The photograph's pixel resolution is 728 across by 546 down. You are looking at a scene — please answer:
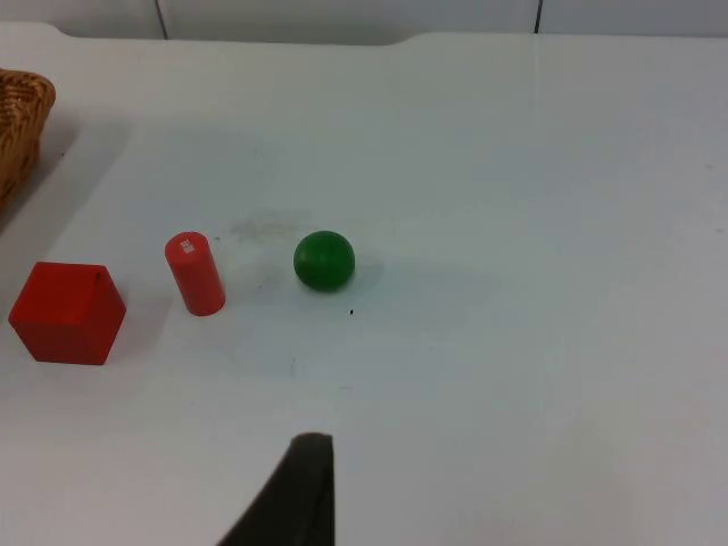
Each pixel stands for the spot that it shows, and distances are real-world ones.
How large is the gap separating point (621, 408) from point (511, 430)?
7.2 centimetres

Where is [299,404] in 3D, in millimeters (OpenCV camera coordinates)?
(-41, 73, 451)

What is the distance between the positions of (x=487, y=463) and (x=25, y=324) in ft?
0.997

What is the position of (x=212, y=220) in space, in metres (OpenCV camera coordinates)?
(-0.123, -0.059, 0.566)

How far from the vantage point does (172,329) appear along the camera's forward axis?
49.5 centimetres

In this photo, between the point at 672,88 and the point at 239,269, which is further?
the point at 672,88

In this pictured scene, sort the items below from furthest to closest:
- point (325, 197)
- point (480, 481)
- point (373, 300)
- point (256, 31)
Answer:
point (256, 31) → point (325, 197) → point (373, 300) → point (480, 481)

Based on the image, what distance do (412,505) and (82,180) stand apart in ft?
1.322

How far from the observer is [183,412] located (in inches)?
17.75

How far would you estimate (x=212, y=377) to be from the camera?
0.468 m

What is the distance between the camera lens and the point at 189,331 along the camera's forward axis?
493 mm

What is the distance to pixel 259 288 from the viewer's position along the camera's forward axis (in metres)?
0.517

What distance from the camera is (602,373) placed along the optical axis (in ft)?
1.496

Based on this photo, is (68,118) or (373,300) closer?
(373,300)

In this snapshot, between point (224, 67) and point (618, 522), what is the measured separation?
555 millimetres

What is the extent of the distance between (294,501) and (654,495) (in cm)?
37.0

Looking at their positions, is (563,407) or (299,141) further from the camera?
(299,141)

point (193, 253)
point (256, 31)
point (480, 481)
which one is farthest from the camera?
point (256, 31)

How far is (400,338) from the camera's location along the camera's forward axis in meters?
0.482

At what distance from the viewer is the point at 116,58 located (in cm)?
72.7

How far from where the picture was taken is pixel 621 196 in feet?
1.849

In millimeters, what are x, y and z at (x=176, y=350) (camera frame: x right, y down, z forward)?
(-129, 41, 483)

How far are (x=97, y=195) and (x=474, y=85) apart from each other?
36.1 centimetres
